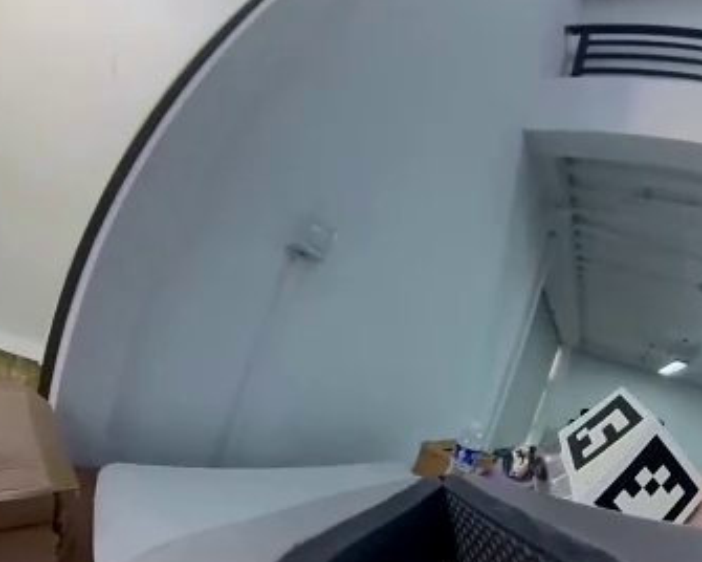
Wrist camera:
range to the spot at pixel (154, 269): 20.1 inches
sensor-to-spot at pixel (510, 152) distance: 54.1 inches
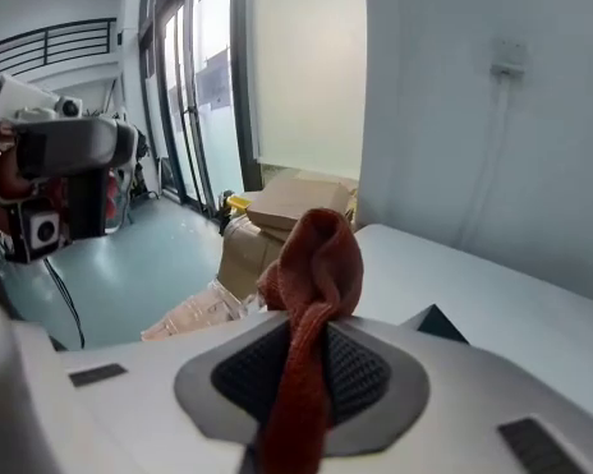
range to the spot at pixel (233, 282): 26.7 inches
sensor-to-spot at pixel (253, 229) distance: 24.3 inches
